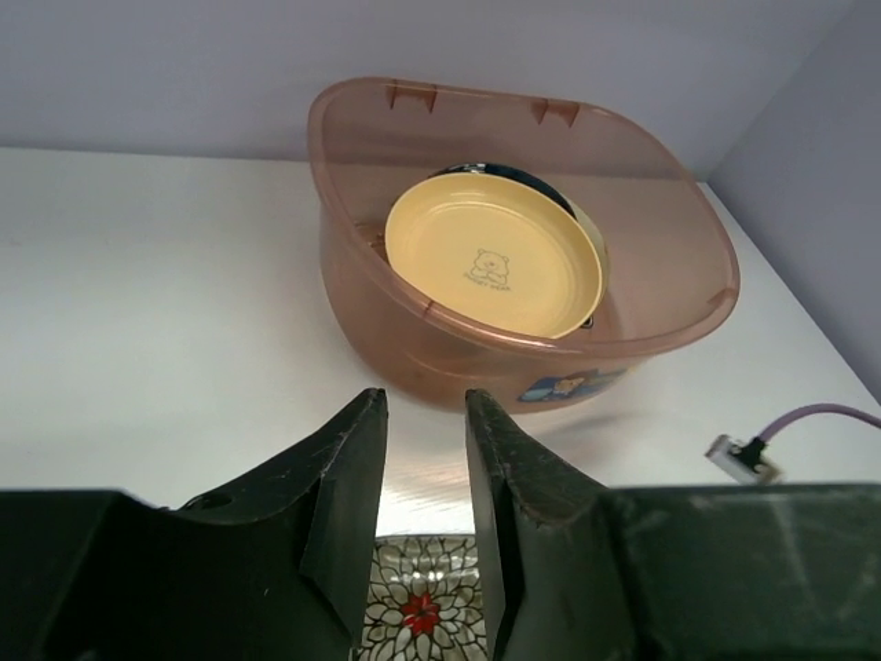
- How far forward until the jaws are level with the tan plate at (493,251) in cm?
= 29.5
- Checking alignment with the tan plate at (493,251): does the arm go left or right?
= right
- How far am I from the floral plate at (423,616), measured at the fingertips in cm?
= 30.4
